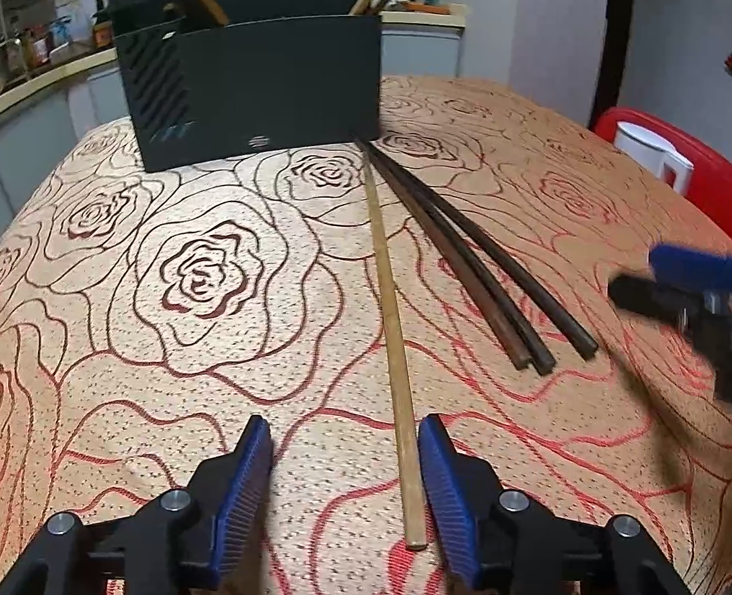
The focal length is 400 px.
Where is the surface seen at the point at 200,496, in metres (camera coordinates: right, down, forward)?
(-0.038, 0.045, 0.077)

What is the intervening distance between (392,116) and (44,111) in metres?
0.984

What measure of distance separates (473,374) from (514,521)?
83 millimetres

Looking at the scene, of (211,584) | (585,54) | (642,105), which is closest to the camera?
(211,584)

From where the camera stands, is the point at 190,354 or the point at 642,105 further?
the point at 642,105

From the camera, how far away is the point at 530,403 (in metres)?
0.138

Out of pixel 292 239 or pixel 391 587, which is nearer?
pixel 391 587

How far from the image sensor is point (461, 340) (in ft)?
0.527

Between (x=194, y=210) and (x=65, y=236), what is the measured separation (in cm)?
10.7

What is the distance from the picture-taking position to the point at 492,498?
0.077 m

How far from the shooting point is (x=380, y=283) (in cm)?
18.6

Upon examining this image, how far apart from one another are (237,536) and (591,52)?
49.59 inches

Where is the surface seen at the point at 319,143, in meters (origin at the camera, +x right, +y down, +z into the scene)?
(-0.038, -0.133, 0.322)

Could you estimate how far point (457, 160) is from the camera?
0.303m

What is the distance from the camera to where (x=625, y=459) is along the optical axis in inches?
4.62

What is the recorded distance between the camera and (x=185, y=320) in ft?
0.542

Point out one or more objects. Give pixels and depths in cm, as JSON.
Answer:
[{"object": "light wooden chopstick", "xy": [393, 314], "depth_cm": 17.1}, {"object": "rose-patterned tabletop", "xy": [97, 314], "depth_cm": 16.6}, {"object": "dark utensil holder", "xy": [271, 82], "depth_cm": 27.4}]

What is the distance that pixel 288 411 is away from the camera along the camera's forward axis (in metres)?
0.133
